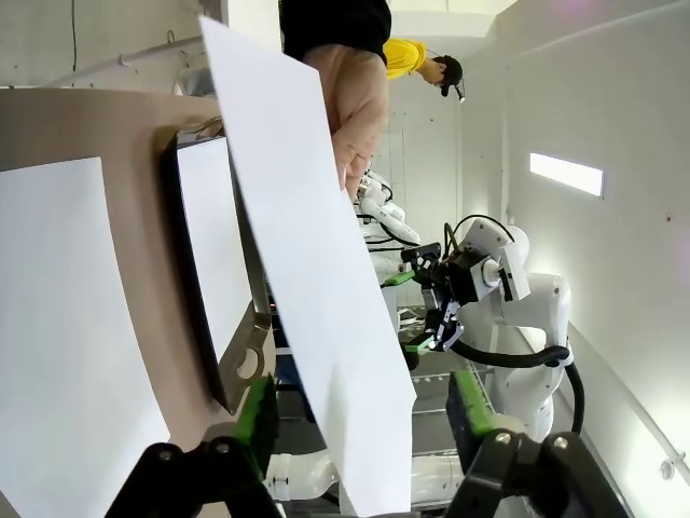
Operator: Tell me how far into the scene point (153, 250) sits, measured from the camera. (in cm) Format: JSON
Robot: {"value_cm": 38.1}
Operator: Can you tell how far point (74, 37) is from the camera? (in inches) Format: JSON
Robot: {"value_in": 43.9}
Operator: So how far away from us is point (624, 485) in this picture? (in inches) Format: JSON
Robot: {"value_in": 71.5}
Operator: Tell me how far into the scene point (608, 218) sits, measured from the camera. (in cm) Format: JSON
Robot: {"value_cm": 214.8}
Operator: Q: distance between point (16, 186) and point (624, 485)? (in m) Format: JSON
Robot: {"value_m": 3.087}
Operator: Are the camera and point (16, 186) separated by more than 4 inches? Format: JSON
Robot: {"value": true}
